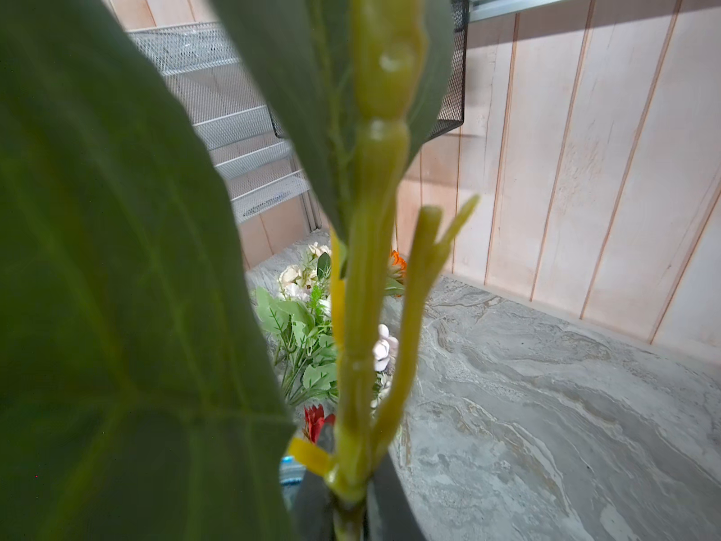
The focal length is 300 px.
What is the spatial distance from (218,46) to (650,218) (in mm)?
673

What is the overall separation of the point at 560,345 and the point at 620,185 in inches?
7.77

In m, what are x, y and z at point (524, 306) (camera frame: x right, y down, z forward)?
(0.253, 0.052, 0.481)

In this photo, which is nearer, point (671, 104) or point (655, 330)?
point (671, 104)

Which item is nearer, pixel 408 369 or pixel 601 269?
pixel 408 369

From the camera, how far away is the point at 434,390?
1.284ft

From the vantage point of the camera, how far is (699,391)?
0.35m

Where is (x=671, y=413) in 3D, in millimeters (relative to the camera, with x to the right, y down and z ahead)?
(324, 139, 334)

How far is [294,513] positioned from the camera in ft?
0.21

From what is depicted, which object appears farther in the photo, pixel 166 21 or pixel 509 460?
pixel 166 21

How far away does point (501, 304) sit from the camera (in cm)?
49.1

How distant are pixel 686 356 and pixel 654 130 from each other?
0.26m

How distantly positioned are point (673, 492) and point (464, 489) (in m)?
0.18

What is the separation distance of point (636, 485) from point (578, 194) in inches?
11.86

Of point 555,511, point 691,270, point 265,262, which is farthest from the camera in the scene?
point 265,262

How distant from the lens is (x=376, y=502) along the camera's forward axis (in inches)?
2.58

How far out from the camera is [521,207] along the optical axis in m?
0.46

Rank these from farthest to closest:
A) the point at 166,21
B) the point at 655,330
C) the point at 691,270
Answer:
the point at 166,21, the point at 655,330, the point at 691,270

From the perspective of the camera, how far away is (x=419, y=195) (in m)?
0.58

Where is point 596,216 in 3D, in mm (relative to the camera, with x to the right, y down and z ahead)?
(304, -66, 403)

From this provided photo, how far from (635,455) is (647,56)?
36.9cm

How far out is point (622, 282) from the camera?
1.363 feet

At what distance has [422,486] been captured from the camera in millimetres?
311
